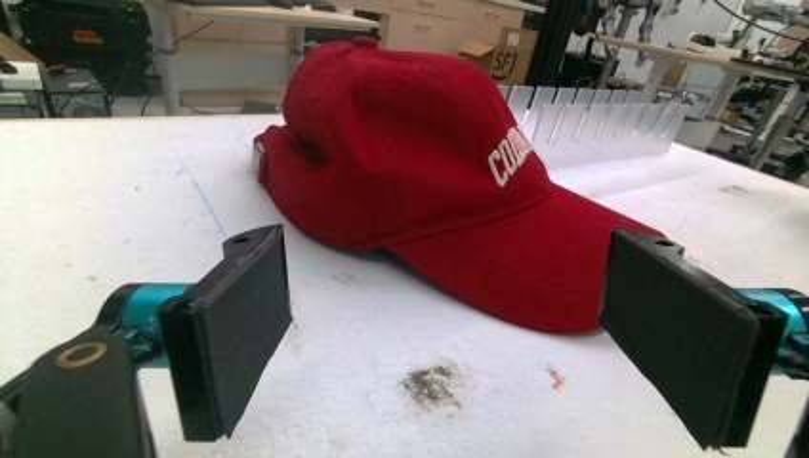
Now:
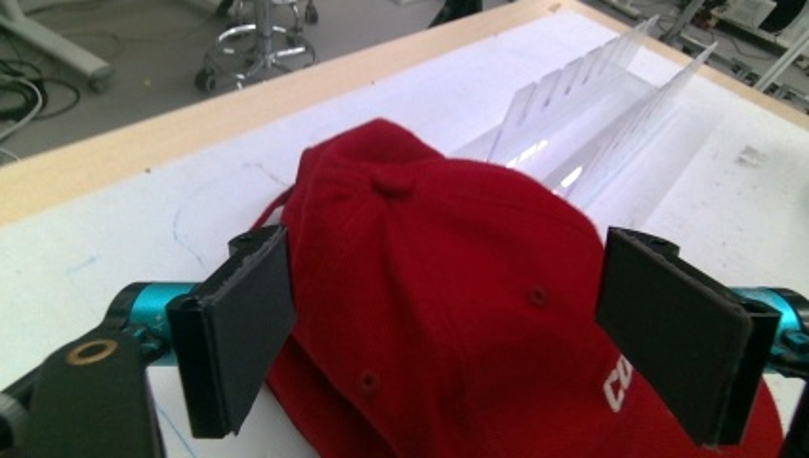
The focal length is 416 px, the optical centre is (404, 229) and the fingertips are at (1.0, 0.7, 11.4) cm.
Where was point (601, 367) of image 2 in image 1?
[485, 143]
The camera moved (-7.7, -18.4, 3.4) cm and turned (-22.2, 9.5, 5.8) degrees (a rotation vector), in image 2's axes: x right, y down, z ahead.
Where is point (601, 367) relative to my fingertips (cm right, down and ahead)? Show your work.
Same point in image 1: (485, 143)
Lens distortion: small
Corrected for the turn = (485, 143) rotated by (22.2, -9.5, -5.8) degrees = (403, -53)
Parallax in y = -53 - 367 = -420 px
Pixels from centre = -53 - 229 = -282 px
Depth = (focal length * move down - pixels from centre * move ahead) / parallax = (416 * (-18.4) - (-282) * 3.4) / (-420) = (-7654.4 - (-958.8)) / (-420) = -6695.6 / (-420) = 15.9 cm
Right of the camera = (x - centre x) * depth / focal length = (601 - 404) * 15.9 / 416 = 7.5 cm
Down from the camera = (y - centre y) * depth / focal length = (367 - 229) * 15.9 / 416 = 5.3 cm
Offset = (right, down, depth) - fingertips = (7.5, 5.3, 15.9) - (1.0, 0.7, 11.4) = (6.5, 4.6, 4.5) cm
Between the fingers? no
